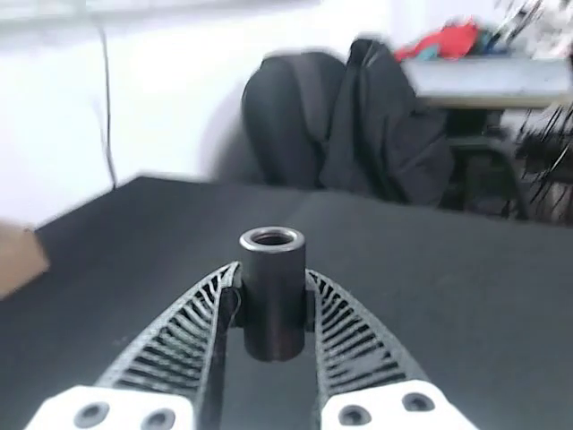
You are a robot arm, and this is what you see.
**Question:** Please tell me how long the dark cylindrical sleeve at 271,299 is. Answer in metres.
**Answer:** 0.041 m

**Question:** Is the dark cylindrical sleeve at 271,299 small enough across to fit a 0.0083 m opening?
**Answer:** no

